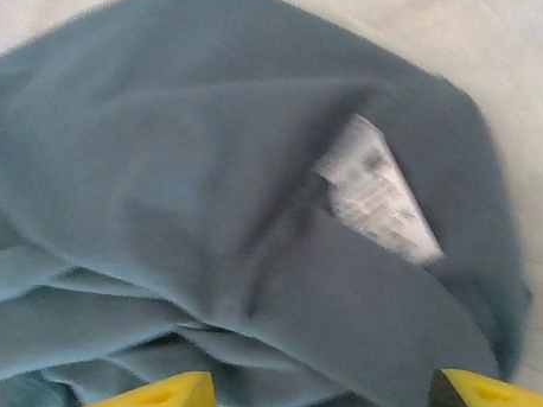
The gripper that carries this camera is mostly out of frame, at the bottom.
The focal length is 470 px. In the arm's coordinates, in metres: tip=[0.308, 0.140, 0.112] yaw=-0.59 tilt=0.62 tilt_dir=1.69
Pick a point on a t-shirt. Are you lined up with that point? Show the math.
T-shirt: pixel (154, 171)
Where the gripper would land if lowered vertically: (409, 324)
Gap right in the image ≈ -0.095 m
Gap up in the image ≈ 0.056 m
Image right, in the arm's axes = (cos(yaw), sin(yaw)) = (cos(-0.59), sin(-0.59)) = (0.831, -0.556)
Image up, in the arm's axes = (-sin(yaw), cos(yaw)) = (0.556, 0.831)
Move = gap right × image right + gap up × image up = -0.095 × (0.831, -0.556) + 0.056 × (0.556, 0.831) = (-0.048, 0.099) m
Goal = tip + move = (0.308, 0.140) + (-0.048, 0.099) = (0.260, 0.239) m
Length of the move = √((-0.048)² + 0.099²) = 0.110 m
Lined up (within 0.02 m)? 0.110 ≥ 0.02, so no
